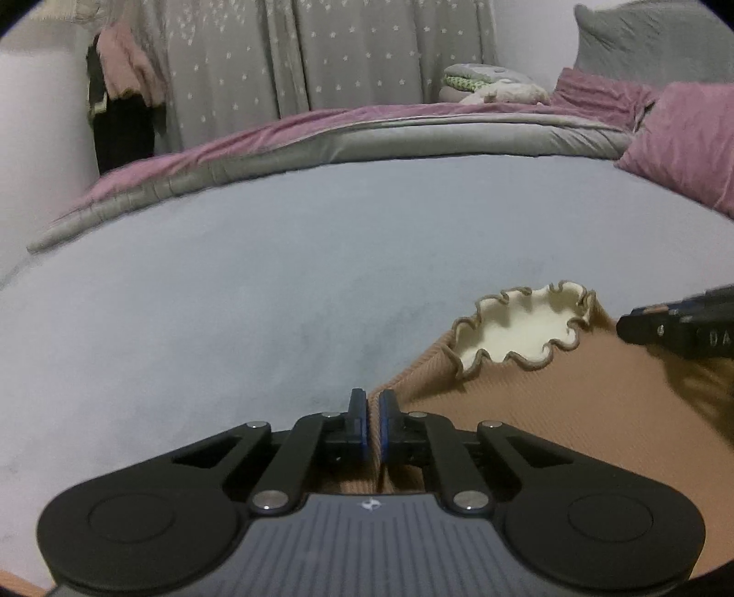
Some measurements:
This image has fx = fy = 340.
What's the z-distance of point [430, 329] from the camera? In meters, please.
Maybe 0.202 m.
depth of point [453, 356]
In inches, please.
About 6.2 in.
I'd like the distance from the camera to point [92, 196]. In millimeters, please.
I'd estimate 699 mm.
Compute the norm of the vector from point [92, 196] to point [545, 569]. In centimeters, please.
Straight line: 113.1 cm.
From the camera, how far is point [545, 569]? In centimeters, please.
It's about 3.7 cm away.
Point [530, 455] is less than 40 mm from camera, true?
No.
